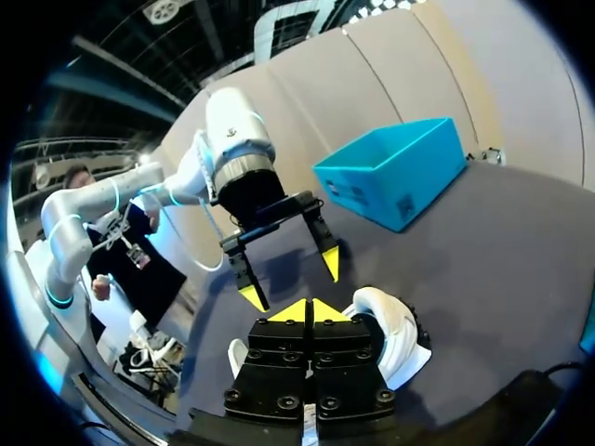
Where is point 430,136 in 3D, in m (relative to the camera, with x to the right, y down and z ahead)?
(0.251, -0.194, 0.321)

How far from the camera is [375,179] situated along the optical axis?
1.055 feet

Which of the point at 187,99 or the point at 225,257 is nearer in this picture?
the point at 225,257

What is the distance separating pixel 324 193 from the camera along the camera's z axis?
2.622 feet

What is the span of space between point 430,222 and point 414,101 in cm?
182.9

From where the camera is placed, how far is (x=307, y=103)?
1548mm

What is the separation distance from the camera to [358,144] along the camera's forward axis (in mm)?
656

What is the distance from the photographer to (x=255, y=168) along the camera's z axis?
170 mm

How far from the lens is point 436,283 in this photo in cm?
23.1

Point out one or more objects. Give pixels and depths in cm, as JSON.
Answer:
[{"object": "shoe", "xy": [394, 340], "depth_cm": 12.3}]

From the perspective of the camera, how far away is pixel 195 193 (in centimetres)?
31.5

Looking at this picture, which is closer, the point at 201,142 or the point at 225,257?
the point at 201,142

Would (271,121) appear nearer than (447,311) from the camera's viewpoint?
No

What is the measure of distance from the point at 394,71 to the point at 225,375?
89.80 inches

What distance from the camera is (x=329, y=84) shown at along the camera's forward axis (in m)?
1.451

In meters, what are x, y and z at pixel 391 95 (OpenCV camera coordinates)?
(0.782, -1.289, 1.453)

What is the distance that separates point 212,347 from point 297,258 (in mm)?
328

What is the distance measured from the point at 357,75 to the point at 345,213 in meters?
1.656
